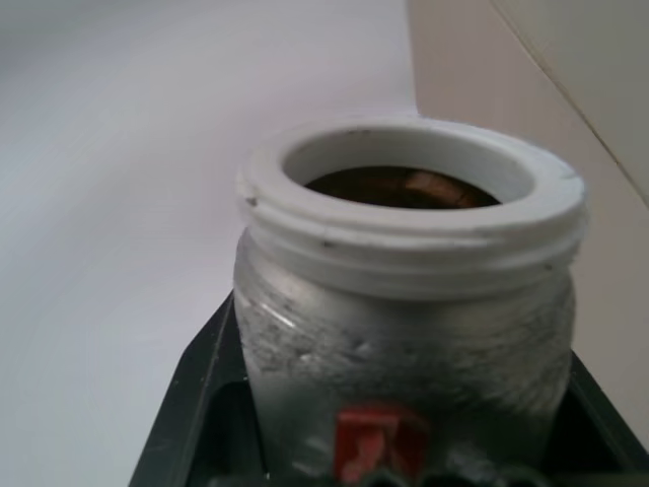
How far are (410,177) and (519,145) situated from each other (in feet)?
0.056

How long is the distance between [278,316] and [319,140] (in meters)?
0.027

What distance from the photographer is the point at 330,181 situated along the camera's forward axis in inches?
2.59

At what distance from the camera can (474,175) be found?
64 millimetres

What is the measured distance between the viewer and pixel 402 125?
0.202 ft

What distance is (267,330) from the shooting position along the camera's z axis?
2.23 inches

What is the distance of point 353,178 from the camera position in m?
0.066

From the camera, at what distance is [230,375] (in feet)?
0.198

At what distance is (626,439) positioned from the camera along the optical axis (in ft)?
0.192

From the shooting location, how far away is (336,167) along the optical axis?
65mm

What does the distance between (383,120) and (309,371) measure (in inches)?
1.54

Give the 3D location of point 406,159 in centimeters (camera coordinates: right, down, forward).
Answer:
(1.3, -1.4, 6.5)

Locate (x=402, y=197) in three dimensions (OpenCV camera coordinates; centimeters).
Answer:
(1.3, -0.8, 6.8)

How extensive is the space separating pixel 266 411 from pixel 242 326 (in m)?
0.013

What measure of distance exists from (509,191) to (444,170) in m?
0.010

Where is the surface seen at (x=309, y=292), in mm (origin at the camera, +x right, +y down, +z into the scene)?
(-2, 6, 54)

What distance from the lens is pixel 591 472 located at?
60 millimetres
